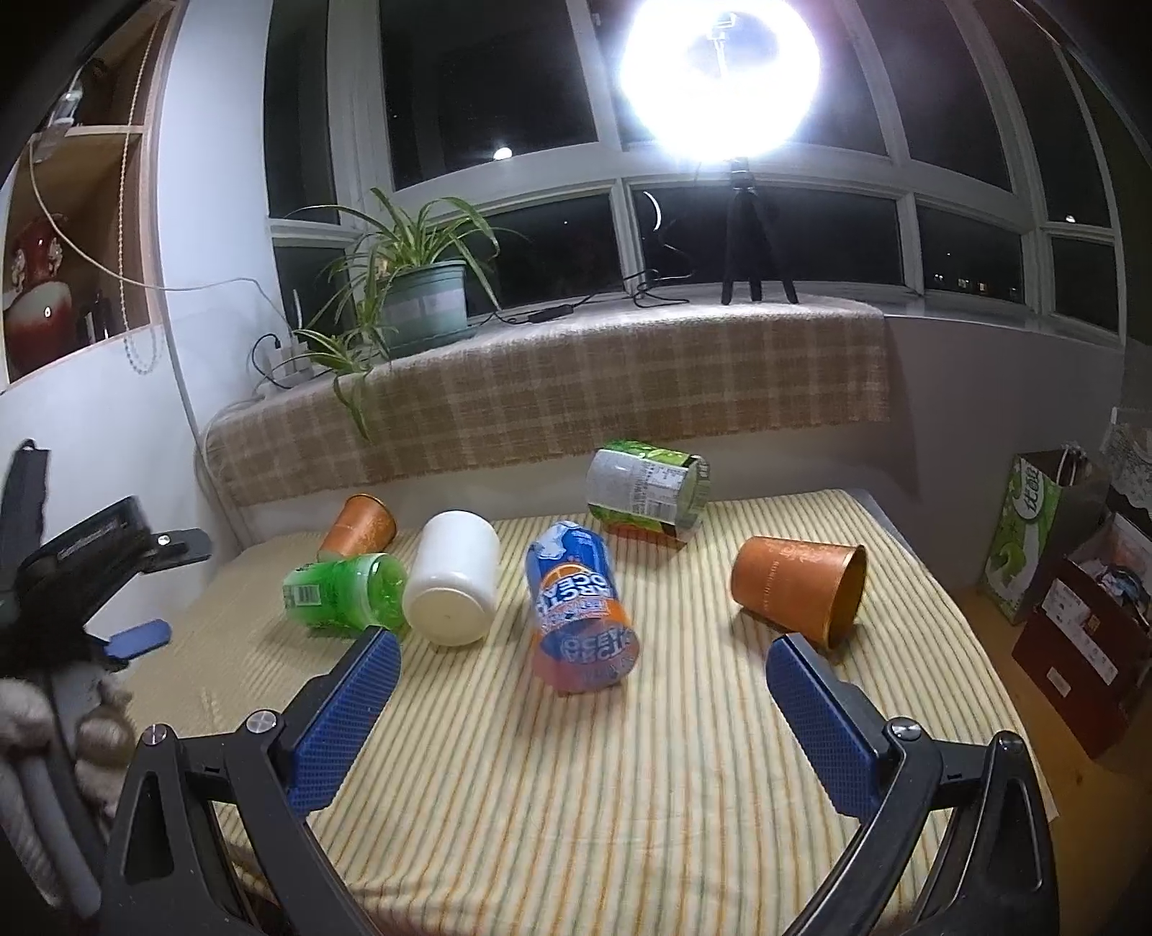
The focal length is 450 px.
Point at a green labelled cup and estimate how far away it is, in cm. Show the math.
Pixel: (646, 490)
Endpoints: (637, 528), (655, 446)
Span in the image = sqrt((655 - 637)^2 + (528 - 446)^2) = 84 px
True span: about 7.9 cm
Distance = focal length * true span / span in the image = 450 * 7.9 / 84 = 42.3 cm
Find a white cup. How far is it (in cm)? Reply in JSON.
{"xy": [453, 576], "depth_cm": 31.1}
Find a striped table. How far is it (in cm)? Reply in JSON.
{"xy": [648, 792], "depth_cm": 20.8}
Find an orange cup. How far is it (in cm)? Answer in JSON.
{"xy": [795, 587], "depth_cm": 26.8}
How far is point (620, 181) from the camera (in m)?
0.950
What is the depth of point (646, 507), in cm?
40.4
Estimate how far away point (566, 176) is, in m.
0.947
